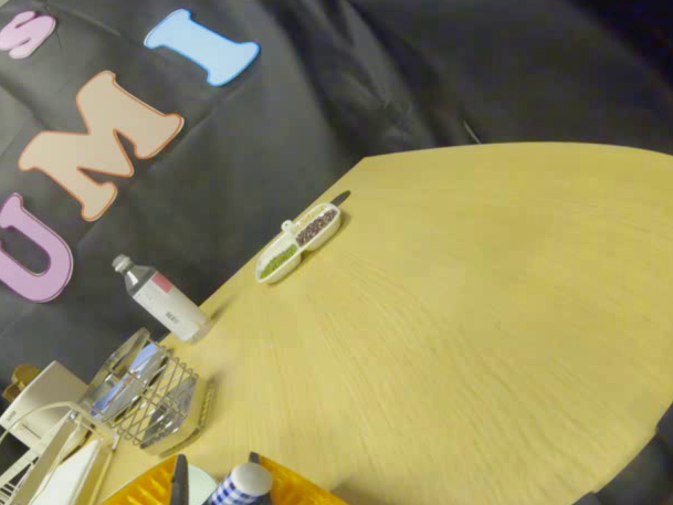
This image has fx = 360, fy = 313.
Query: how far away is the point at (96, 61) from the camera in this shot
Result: 67 cm
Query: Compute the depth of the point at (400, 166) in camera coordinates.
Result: 54 cm
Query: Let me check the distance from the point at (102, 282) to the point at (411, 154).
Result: 81 cm
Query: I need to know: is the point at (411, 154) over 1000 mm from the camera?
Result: No
